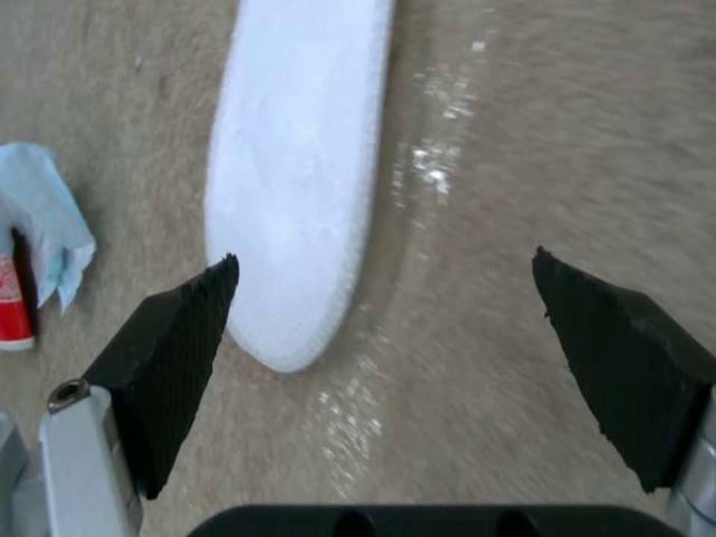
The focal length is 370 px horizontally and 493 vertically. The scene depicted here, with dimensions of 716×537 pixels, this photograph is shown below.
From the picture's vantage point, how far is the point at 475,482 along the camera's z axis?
0.152m

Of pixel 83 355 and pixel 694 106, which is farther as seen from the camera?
pixel 83 355

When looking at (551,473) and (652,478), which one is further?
(551,473)

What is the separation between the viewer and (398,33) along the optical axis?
6.62 inches

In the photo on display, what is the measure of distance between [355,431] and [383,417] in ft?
0.054

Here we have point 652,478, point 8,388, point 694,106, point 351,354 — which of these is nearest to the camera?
point 652,478

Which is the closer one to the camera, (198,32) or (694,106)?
(694,106)

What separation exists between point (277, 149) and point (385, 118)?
0.197 ft

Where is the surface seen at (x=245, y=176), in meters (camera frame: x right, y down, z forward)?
(-0.063, -0.038, 0.203)

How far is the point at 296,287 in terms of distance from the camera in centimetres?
18.7

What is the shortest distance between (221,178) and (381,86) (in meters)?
0.104

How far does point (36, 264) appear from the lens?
0.984 feet

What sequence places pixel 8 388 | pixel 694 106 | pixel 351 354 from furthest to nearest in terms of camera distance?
pixel 8 388 → pixel 351 354 → pixel 694 106

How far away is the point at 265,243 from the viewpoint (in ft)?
0.644

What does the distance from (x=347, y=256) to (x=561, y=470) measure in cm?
11.0

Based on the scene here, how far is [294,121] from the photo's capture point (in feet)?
0.611

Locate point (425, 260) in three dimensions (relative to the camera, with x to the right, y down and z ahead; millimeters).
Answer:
(30, -2, 162)

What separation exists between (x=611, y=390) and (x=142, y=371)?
0.350 ft

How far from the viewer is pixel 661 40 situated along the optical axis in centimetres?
12.5

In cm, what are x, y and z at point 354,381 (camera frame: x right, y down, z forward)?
(-0.2, 4.2, 17.8)

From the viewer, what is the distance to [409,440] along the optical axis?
6.51 inches

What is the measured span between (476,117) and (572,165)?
0.039 m

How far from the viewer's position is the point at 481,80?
0.151 meters
